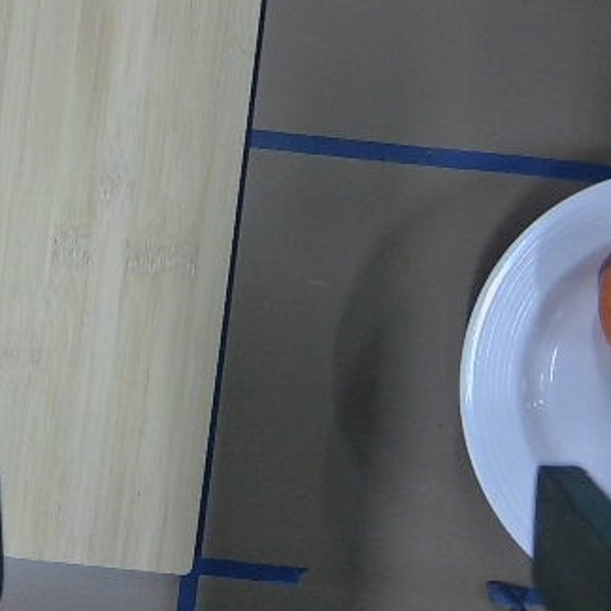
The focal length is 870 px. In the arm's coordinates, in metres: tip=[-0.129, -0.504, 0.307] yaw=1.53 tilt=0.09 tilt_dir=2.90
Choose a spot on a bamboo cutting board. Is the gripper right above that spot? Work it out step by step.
Bamboo cutting board: pixel (8, 232)
Where the gripper would land: (211, 269)
Error right in the picture ≈ -0.107 m
Error up in the picture ≈ 0.023 m
Picture right, in the arm's axes = (cos(yaw), sin(yaw)) = (cos(1.53), sin(1.53)) = (0.041, 0.999)
Picture up, in the arm's axes = (-sin(yaw), cos(yaw)) = (-0.999, 0.041)
Move = error right × picture right + error up × picture up = -0.107 × (0.041, 0.999) + 0.023 × (-0.999, 0.041) = (-0.027, -0.106) m
New position = tip + move = (-0.129, -0.504) + (-0.027, -0.106) = (-0.156, -0.610) m
Distance to move = √((-0.027)² + (-0.106)²) = 0.109 m
Lined up (within 0.02 m)? 0.109 ≥ 0.02, so no
